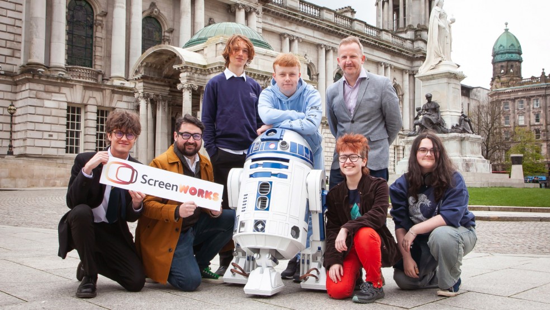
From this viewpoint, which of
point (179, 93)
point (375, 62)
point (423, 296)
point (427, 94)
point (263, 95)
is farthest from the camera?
point (375, 62)

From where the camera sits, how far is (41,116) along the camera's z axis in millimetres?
27469

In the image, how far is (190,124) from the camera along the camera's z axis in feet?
17.6

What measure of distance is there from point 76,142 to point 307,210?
27.3 metres

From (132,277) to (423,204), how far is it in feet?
9.74

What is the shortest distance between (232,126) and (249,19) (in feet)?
122

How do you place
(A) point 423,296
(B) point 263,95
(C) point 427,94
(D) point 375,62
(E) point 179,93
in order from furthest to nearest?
(D) point 375,62
(E) point 179,93
(C) point 427,94
(B) point 263,95
(A) point 423,296

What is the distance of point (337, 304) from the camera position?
439cm

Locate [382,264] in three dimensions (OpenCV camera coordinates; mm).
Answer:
(1028, 1050, 4781)

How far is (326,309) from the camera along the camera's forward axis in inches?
163

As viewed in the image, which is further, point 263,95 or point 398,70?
point 398,70

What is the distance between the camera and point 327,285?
4.66 metres

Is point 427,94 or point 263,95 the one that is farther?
point 427,94

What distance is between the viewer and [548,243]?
30.4 ft

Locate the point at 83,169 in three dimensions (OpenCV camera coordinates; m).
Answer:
(-1.78, 0.13, 4.64)

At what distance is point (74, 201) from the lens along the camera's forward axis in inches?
187

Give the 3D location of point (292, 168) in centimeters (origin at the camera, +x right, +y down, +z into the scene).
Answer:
(17, 13, 485)

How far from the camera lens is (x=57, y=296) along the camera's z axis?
448 cm

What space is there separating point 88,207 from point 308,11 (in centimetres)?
4992

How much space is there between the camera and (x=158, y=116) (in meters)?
25.6

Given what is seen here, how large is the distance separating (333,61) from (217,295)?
5063 cm

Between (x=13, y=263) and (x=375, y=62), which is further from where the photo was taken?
(x=375, y=62)

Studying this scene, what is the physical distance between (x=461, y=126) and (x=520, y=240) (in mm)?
13080
